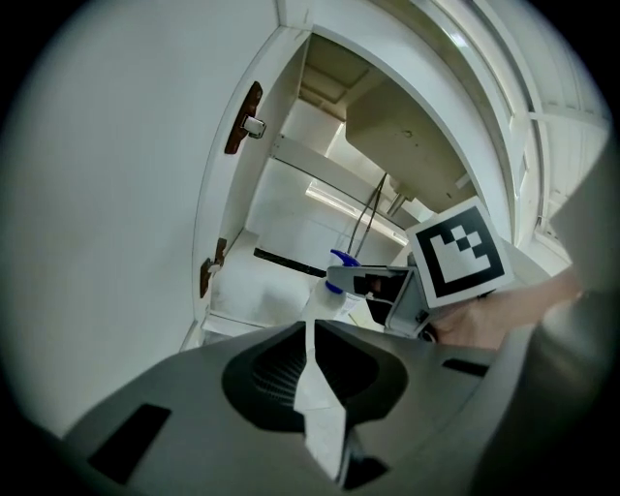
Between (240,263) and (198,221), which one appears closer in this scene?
(198,221)

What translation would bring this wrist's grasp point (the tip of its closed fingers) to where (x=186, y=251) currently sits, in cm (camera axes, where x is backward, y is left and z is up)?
(-0.3, 12.4, 5.1)

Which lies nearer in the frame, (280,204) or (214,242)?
(214,242)

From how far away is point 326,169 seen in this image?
1.713ft

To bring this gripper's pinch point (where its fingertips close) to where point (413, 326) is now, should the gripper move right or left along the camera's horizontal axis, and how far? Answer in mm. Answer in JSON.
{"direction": "right", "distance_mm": 71}

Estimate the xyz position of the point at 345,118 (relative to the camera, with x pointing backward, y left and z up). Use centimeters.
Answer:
(-43.0, -13.0, 48.7)

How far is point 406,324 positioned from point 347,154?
29.66 inches

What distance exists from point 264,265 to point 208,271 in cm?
27.6

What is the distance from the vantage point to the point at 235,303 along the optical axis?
29.6 cm

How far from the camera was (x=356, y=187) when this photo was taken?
57.0 centimetres

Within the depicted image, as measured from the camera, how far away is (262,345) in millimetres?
67

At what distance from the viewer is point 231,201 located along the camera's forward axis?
26.3 cm

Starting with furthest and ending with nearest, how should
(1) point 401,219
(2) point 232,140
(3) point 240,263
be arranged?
(1) point 401,219 → (3) point 240,263 → (2) point 232,140

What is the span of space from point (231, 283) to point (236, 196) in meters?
0.21

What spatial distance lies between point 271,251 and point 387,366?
0.71 metres

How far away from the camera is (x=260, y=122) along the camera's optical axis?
4.30 inches

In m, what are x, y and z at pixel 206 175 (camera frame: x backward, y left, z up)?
(-0.094, 0.081, 0.058)

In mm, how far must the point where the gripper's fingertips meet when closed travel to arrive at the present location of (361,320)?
400

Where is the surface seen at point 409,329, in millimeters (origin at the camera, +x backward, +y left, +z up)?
(-93, -78, -63)

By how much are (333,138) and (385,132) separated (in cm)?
33.1

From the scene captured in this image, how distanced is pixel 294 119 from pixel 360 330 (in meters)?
0.64

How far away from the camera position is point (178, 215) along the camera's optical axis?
82mm

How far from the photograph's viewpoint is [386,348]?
6.1 centimetres

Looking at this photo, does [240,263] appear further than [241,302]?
Yes

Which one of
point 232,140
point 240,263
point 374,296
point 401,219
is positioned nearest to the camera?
point 232,140

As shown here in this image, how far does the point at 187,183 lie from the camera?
0.250 ft

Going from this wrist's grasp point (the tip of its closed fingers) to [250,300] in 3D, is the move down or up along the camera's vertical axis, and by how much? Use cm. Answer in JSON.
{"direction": "down", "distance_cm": 6.9}
